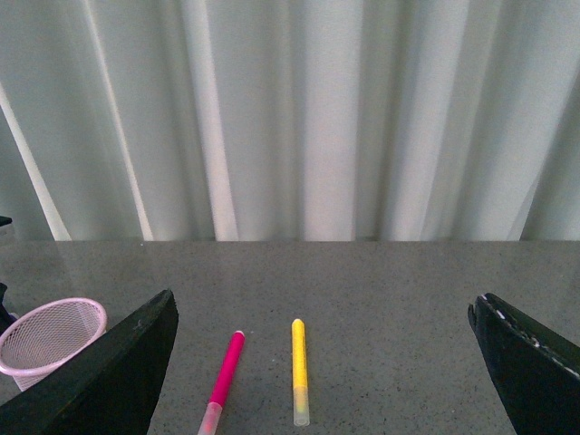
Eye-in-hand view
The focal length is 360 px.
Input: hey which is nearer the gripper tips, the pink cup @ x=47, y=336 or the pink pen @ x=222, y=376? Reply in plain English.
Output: It's the pink pen.
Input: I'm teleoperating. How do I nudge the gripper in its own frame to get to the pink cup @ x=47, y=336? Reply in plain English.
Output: Shift 25.9 cm left, 21.7 cm down and 18.3 cm forward.
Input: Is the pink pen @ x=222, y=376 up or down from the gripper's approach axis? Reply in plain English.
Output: For pointing at the pink pen @ x=222, y=376, the required vertical shift in the gripper frame is down.
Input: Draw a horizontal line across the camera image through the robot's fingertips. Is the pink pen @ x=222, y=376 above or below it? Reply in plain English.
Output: In the camera image, the pink pen @ x=222, y=376 is below the robot's fingertips.
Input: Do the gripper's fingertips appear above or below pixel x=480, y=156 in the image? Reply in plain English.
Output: The gripper's fingertips appear below pixel x=480, y=156 in the image.
